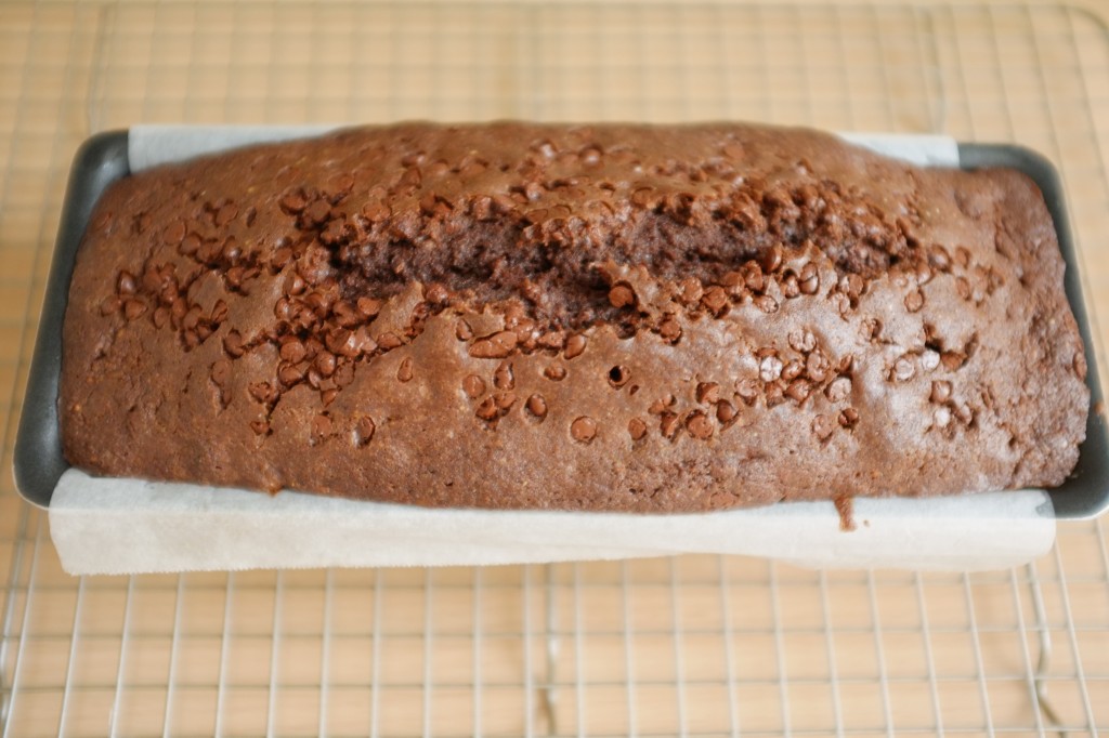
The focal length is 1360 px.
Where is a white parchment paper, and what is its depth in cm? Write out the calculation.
Position in the image: (500, 538)
Edge pixels: (65, 475), (1052, 522)
Span in pixels = sqrt((1052 - 65)^2 + (522 - 475)^2) = 988 px
Real span ≈ 25.9 cm
Distance = focal length * real span / span in pixels = 1360 * 25.9 / 988 = 35.7 cm
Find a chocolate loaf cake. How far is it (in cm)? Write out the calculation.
Position in the image: (572, 325)
Edge pixels: (67, 317), (1077, 332)
Span in pixels = sqrt((1077 - 67)^2 + (332 - 317)^2) = 1010 px
Real span ≈ 26.1 cm
Distance = focal length * real span / span in pixels = 1360 * 26.1 / 1010 = 35.1 cm
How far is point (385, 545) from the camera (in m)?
0.361
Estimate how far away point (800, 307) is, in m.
0.344
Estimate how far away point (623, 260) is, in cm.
34.8
